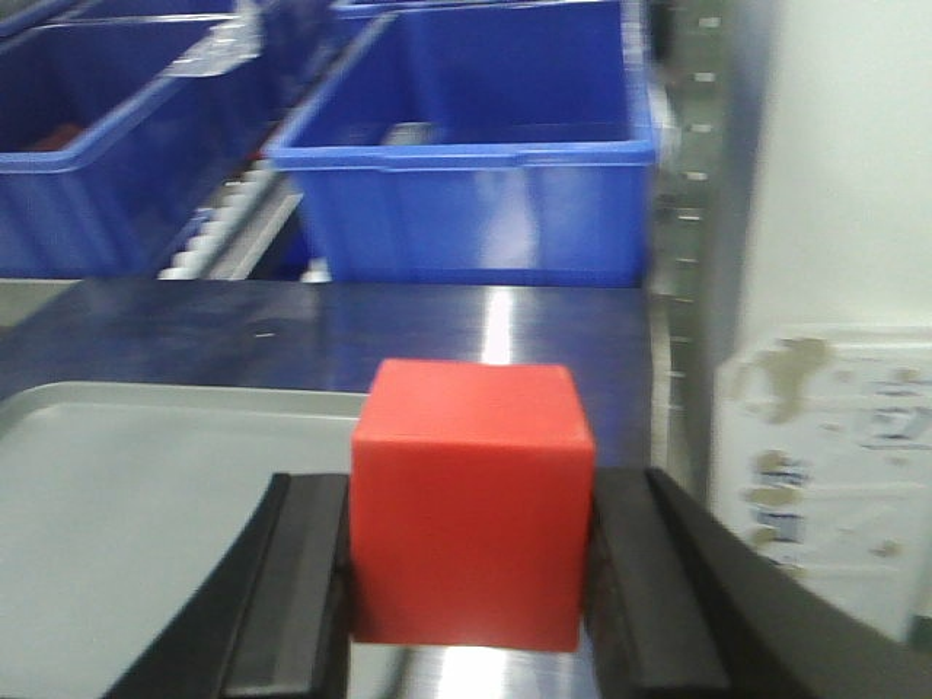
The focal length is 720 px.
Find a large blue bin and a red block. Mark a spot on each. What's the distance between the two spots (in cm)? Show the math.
Large blue bin: pixel (519, 185), depth ≈ 62.1 cm
Red block: pixel (474, 455), depth ≈ 9.6 cm
Gap across the image ≈ 14.6 cm
Depth gap = 62.1 - 9.6 = 52.5 cm
Straight-line distance = √(gap across the image² + depth gap²) = √(14.6² + 52.5²) = 54.5 cm
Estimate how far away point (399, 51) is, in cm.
97.2
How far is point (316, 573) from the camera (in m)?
0.088
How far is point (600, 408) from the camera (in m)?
0.505
